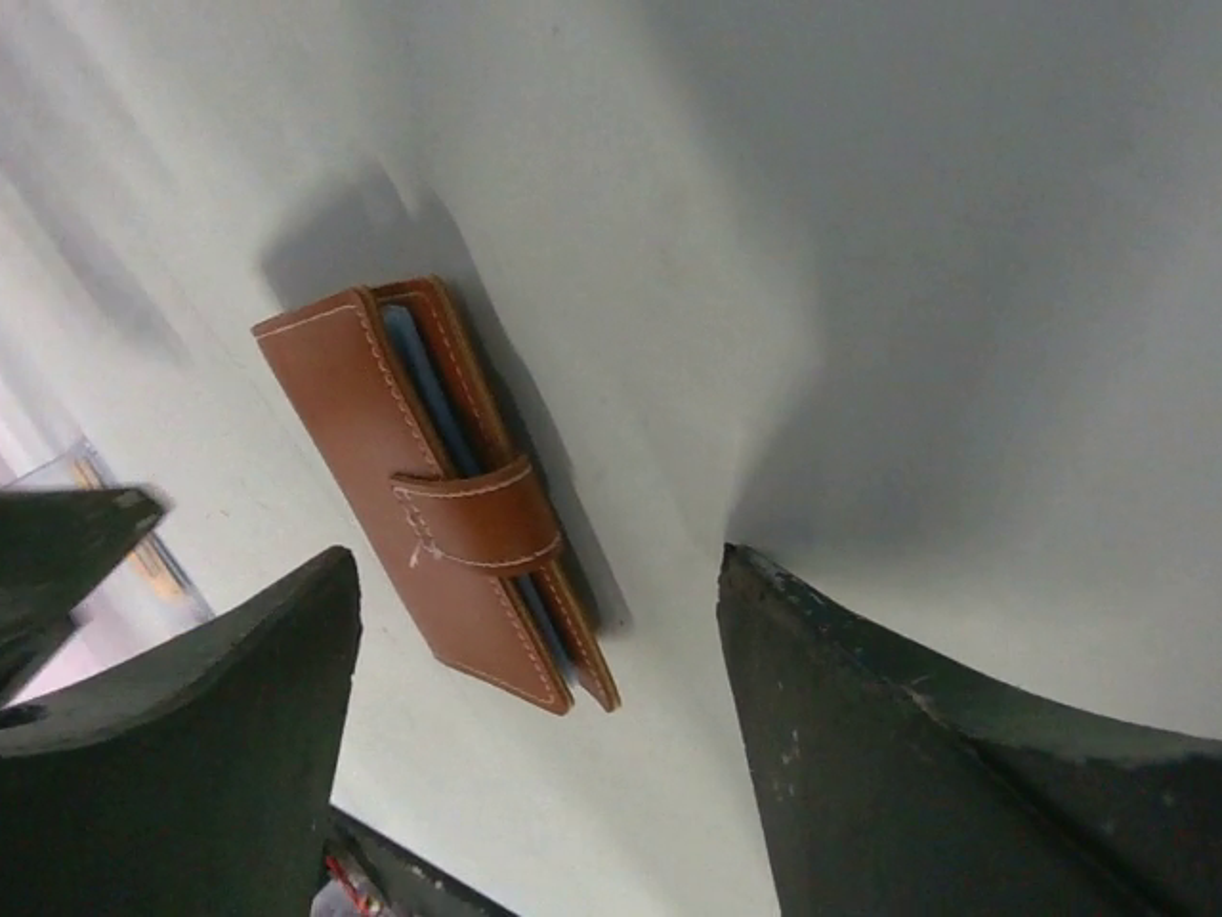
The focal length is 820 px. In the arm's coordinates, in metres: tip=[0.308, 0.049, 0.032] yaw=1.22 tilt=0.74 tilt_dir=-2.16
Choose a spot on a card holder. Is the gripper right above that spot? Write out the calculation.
Card holder: pixel (371, 354)
Where the gripper would land: (616, 492)
Error right in the picture ≈ -0.047 m
Error up in the picture ≈ 0.021 m
Picture right, in the arm's axes = (cos(yaw), sin(yaw)) = (cos(1.22), sin(1.22)) = (0.344, 0.939)
Picture up, in the arm's axes = (-sin(yaw), cos(yaw)) = (-0.939, 0.344)
Move = error right × picture right + error up × picture up = -0.047 × (0.344, 0.939) + 0.021 × (-0.939, 0.344) = (-0.036, -0.037) m
New position = tip + move = (0.308, 0.049) + (-0.036, -0.037) = (0.272, 0.012) m
Distance to move = √((-0.036)² + (-0.037)²) = 0.052 m
Lined up (within 0.02 m)? 0.052 ≥ 0.02, so no
